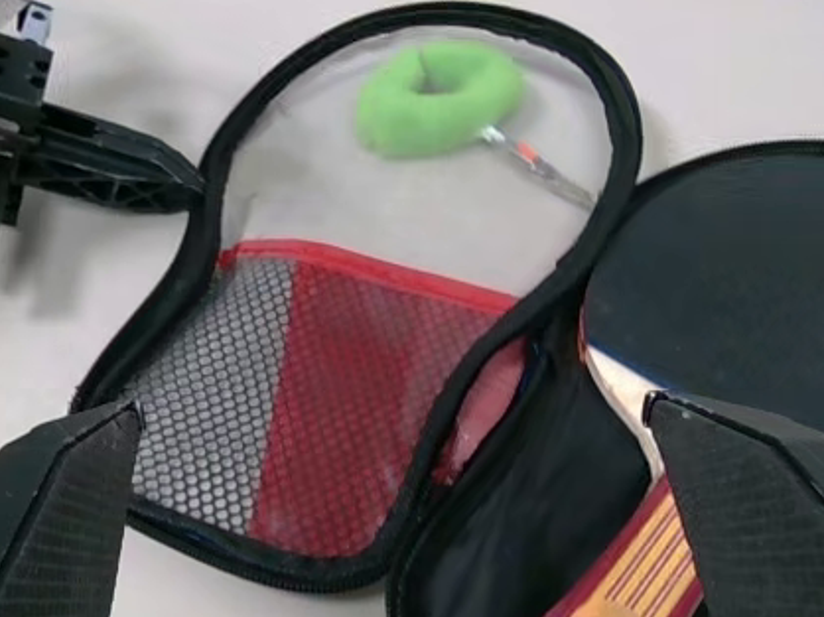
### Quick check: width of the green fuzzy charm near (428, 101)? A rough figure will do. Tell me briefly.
The real-world width of the green fuzzy charm near (428, 101) is close to 77 millimetres.

